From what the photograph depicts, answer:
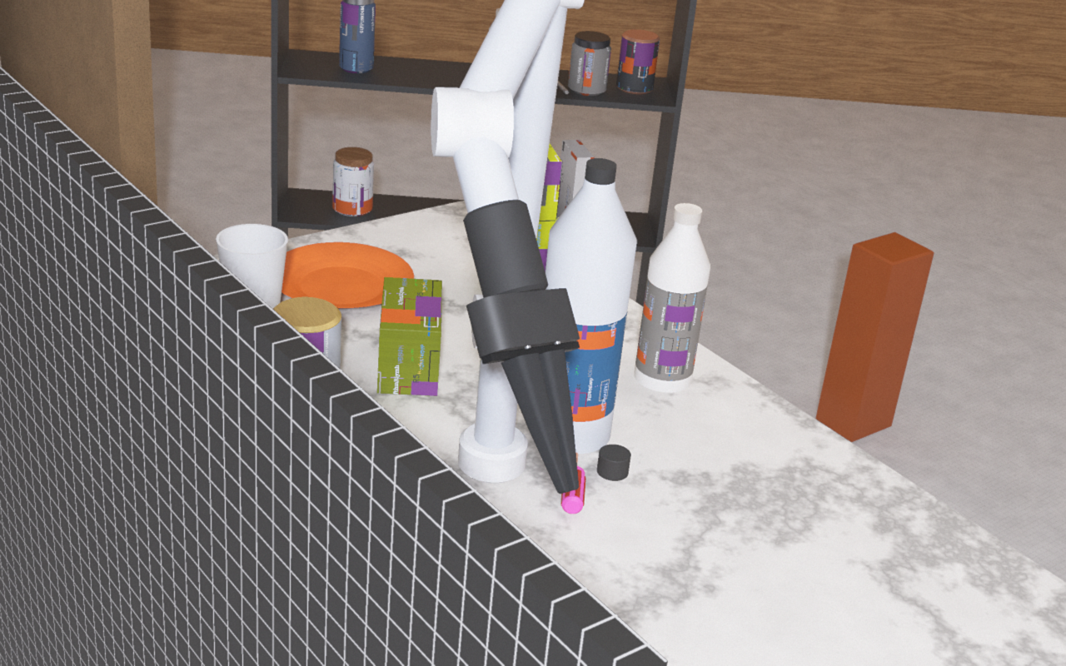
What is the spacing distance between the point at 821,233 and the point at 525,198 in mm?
2667

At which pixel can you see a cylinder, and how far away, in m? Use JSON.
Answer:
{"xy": [614, 462], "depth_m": 1.475}

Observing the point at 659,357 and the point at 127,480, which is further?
the point at 659,357

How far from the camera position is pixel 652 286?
5.264ft

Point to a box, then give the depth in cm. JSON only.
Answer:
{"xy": [410, 336], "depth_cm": 156.2}

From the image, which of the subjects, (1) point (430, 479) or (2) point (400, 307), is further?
(2) point (400, 307)

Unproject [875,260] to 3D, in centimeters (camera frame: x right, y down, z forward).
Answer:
(65.8, -13.8, 277.9)

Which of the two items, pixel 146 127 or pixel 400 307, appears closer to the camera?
pixel 400 307

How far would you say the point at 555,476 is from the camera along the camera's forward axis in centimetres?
108.3

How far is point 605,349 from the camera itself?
147.0 centimetres

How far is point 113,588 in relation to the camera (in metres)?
1.236

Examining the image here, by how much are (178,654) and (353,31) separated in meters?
1.824

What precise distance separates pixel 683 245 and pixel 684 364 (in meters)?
0.145

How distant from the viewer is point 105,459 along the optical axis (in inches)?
46.09

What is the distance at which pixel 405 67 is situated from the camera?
2859mm

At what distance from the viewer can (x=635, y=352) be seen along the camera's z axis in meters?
1.726

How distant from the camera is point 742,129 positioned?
4484 millimetres

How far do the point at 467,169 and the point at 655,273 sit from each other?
0.528m

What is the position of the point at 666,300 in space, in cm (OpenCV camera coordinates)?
(14.7, -3.5, 159.7)
